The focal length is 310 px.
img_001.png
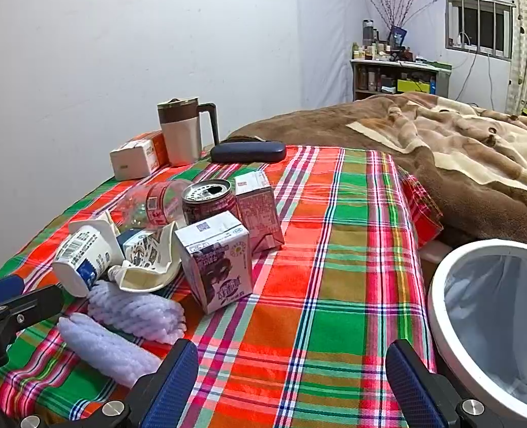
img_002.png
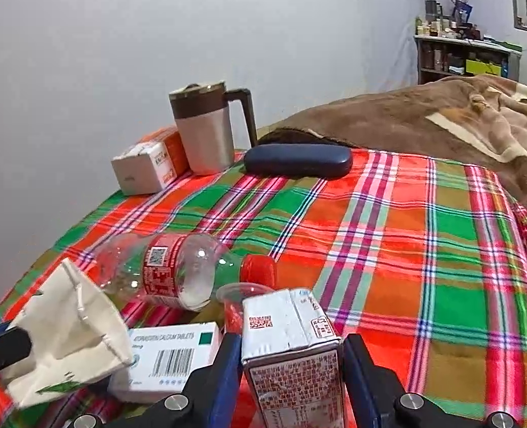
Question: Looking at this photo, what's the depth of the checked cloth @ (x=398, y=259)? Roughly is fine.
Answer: 10in

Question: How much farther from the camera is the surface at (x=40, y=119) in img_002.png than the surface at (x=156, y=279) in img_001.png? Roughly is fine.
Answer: 20in

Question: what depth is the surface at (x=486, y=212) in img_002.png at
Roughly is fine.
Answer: 11in

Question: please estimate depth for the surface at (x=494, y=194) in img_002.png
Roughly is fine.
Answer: 12in

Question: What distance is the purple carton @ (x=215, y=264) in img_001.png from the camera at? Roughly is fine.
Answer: 9in

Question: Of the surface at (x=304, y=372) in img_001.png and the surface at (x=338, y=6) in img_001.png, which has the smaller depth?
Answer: The surface at (x=304, y=372) in img_001.png

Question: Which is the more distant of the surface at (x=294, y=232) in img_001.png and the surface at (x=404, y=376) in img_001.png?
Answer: The surface at (x=294, y=232) in img_001.png

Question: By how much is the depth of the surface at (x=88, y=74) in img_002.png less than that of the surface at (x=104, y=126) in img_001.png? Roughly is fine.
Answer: 10in

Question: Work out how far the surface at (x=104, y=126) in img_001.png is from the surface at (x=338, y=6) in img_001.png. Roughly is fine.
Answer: 74in

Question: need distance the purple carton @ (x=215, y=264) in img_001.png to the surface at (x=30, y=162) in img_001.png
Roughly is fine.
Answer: 41in

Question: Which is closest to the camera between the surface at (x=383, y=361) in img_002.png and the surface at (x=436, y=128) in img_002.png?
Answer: The surface at (x=383, y=361) in img_002.png

